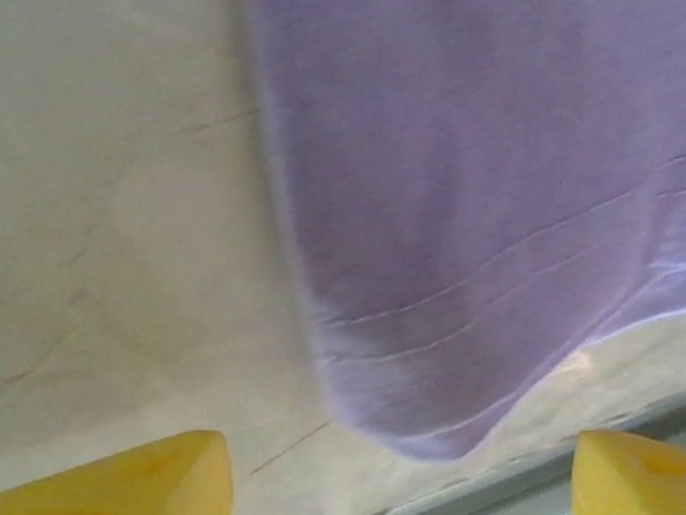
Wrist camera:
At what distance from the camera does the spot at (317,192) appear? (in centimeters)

8.9 cm

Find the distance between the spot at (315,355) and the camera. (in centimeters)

10.4 cm

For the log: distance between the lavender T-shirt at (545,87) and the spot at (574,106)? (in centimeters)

0.7 cm

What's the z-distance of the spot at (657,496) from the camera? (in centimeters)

7.0 cm

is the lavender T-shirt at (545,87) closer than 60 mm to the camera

nope

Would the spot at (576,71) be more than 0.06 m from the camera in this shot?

yep

